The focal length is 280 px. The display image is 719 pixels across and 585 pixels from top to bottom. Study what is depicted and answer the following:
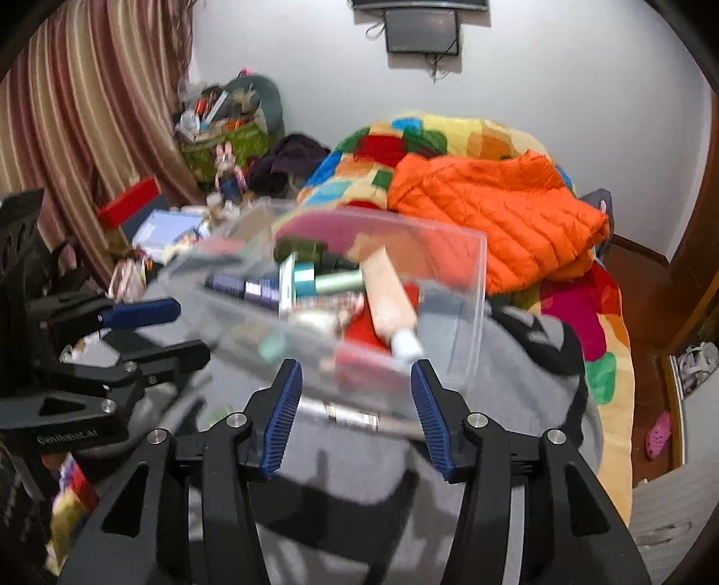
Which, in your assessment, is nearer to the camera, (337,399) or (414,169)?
(337,399)

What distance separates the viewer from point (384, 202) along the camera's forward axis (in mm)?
623

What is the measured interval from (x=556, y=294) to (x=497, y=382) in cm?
33.8

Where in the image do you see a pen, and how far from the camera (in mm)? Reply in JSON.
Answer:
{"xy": [355, 416], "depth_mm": 179}

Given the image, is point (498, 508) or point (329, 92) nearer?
point (498, 508)

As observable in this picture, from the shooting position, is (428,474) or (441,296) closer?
(428,474)

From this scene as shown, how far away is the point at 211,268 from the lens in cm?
25.7

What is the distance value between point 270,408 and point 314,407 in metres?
0.11

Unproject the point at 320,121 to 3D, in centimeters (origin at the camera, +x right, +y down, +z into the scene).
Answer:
(-21.9, -115.2, 154.0)

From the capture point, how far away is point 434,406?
85 mm

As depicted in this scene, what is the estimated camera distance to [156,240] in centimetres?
73.1

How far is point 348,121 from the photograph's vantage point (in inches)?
58.89

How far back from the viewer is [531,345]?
20.4 cm

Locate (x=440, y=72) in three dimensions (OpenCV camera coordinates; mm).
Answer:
(476, -1241, 1091)

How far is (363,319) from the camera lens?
227 millimetres

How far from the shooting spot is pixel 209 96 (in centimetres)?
136.5

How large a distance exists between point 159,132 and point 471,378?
2025 millimetres

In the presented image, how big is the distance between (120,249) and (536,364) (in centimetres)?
129.2
